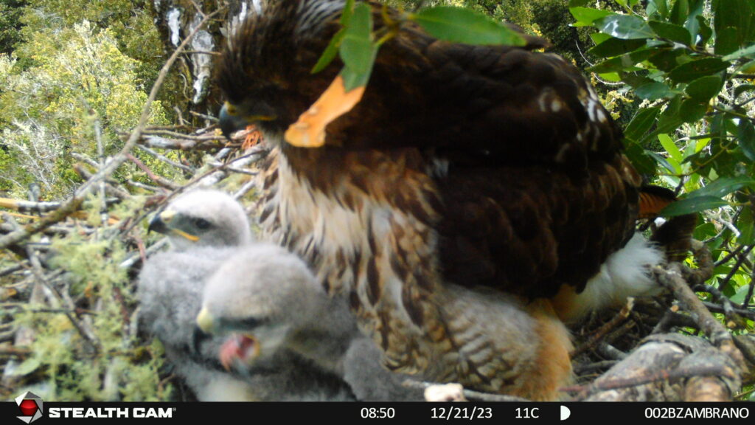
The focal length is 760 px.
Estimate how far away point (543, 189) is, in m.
0.67
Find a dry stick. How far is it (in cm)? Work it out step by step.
Location: (649, 378)
Endpoints: (562, 389), (725, 368)
Span in pixels = √((725 - 562)² + (389 - 368)²) = 164 px
Physical span ≈ 11.9 cm
Depth = focal length × physical span / span in pixels = 760 × 11.9 / 164 = 55.1 cm
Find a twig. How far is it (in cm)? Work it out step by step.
Location: (101, 166)
Endpoints: (92, 109), (104, 225)
Span in pixels = √((104 - 92)² + (225 - 109)²) = 117 px
Physical span ≈ 12.9 cm
Depth = focal length × physical span / span in pixels = 760 × 12.9 / 117 = 83.8 cm
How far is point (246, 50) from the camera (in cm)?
62.2
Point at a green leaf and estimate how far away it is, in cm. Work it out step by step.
Location: (465, 27)
Endpoints: (411, 15), (524, 39)
Span in pixels = √((524 - 411)² + (39 - 15)²) = 116 px
Physical span ≈ 6.5 cm
Depth = focal length × physical span / span in pixels = 760 × 6.5 / 116 = 42.6 cm
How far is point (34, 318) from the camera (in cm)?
65.1
